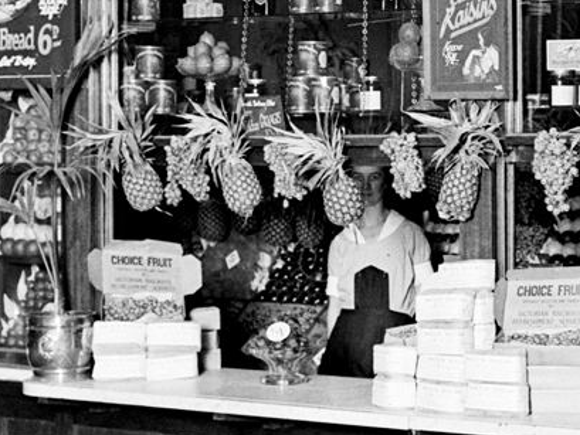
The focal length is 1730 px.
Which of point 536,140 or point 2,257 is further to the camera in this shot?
point 2,257

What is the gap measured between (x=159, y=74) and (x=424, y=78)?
115 centimetres

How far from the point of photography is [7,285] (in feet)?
21.6

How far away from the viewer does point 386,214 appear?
6.93 metres

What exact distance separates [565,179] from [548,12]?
64cm

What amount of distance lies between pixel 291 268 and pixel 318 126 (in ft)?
5.76

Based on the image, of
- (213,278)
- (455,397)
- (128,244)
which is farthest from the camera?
(213,278)

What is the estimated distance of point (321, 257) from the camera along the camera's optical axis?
7596 mm

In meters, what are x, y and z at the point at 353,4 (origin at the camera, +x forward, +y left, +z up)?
(6.24, -0.23, 0.77)

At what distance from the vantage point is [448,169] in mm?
5693

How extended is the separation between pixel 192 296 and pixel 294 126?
1.78 metres

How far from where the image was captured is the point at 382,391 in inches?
213

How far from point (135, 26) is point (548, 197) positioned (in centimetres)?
176

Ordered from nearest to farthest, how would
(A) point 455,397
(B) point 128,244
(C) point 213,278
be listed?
(A) point 455,397
(B) point 128,244
(C) point 213,278

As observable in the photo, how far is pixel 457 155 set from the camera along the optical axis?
5.66 meters

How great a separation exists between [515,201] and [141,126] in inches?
53.9

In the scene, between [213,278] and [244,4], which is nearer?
[244,4]

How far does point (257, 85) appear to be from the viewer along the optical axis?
6.40 meters

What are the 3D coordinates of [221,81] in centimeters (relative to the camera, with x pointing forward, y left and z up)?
(653, 26, 51)

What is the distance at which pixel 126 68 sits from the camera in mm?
6392

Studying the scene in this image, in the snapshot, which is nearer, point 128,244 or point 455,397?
point 455,397

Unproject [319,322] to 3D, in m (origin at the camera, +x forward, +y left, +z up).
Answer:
(7.38, -0.13, -0.45)

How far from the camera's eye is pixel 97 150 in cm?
631
